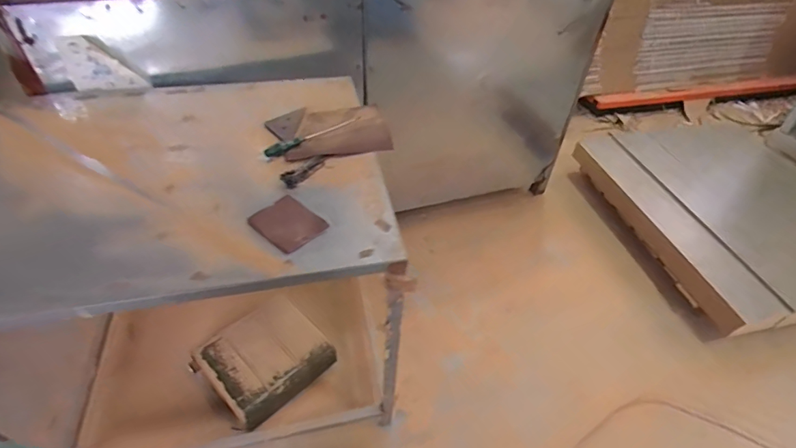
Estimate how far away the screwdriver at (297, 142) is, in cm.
114.0
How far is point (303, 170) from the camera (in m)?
1.038
